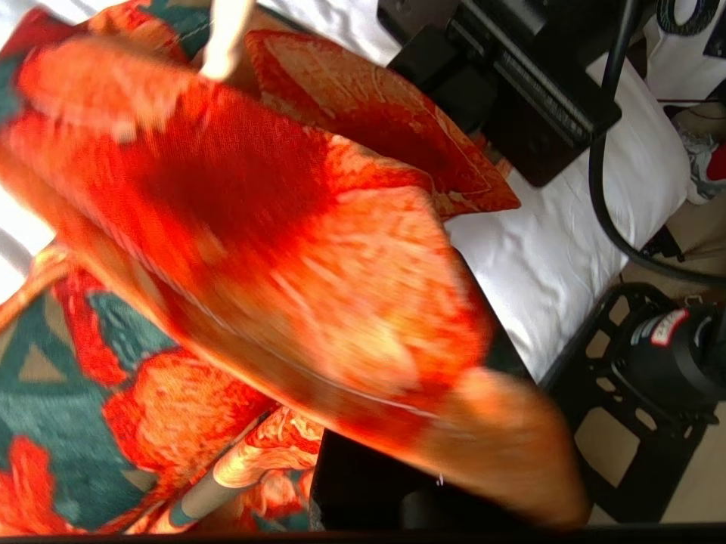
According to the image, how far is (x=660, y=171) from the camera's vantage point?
0.589m

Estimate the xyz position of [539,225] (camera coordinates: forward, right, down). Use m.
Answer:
(0.496, 0.180, -0.048)

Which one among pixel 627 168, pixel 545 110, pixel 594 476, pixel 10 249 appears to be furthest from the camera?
pixel 627 168

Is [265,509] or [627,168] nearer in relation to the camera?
[265,509]

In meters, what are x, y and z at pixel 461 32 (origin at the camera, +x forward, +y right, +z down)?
(0.208, 0.042, -0.102)

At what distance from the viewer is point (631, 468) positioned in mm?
460

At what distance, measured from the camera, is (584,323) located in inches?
20.12

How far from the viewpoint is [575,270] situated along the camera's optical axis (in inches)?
20.07

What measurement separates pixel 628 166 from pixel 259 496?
0.518 m

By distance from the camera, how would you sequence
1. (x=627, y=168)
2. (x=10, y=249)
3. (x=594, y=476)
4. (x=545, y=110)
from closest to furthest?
(x=545, y=110) → (x=10, y=249) → (x=594, y=476) → (x=627, y=168)

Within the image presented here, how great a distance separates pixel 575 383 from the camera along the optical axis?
47.4cm

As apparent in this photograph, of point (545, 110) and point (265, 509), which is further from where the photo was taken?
point (265, 509)

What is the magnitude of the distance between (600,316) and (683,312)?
88 mm

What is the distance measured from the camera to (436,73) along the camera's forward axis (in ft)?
0.677

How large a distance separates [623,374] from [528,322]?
0.340 ft

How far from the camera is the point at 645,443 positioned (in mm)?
468

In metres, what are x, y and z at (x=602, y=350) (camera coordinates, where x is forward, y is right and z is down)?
(0.485, 0.240, 0.079)

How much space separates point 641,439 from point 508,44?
42.8cm

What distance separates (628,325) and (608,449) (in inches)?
4.83

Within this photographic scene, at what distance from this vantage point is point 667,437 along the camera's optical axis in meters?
0.472

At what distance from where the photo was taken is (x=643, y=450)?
18.37 inches

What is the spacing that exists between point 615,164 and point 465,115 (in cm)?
42.7
